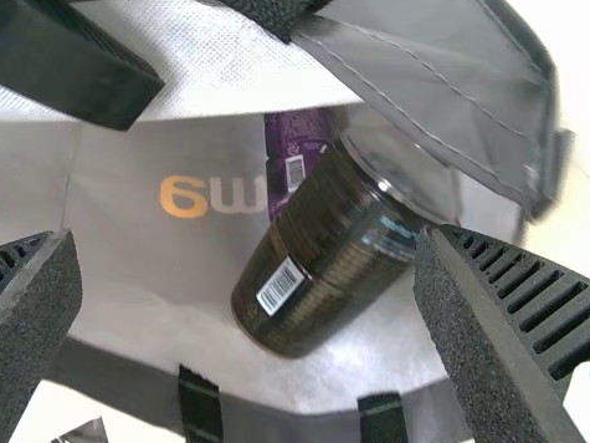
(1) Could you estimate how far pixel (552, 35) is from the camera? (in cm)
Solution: It's about 33.0 cm away.
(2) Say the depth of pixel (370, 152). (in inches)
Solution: Estimated at 9.5 in.
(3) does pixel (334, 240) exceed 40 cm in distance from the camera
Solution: No.
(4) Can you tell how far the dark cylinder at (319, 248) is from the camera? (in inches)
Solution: 9.7 in or so.
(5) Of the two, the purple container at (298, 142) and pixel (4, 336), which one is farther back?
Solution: That would be the purple container at (298, 142).
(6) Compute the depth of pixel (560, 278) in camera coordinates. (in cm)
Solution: Looks like 8.7 cm.
